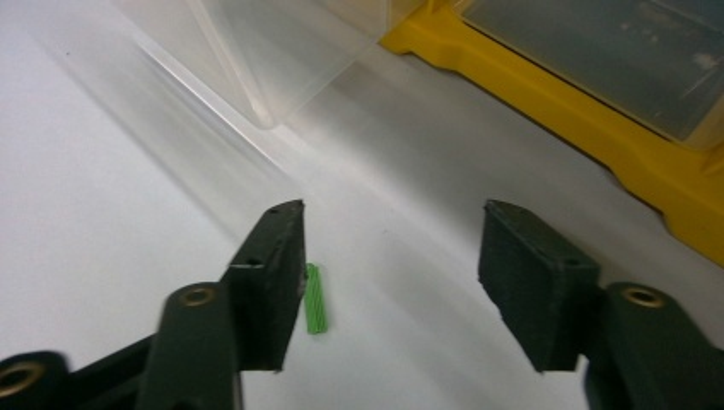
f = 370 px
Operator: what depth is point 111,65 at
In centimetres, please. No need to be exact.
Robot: ~19 cm
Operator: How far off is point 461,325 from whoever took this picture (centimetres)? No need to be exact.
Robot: ~13 cm
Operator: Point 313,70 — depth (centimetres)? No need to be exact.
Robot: ~14 cm
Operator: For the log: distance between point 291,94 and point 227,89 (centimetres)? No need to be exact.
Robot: ~2 cm
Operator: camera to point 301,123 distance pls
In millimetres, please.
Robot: ~172 mm
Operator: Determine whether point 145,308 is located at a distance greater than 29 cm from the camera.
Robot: no
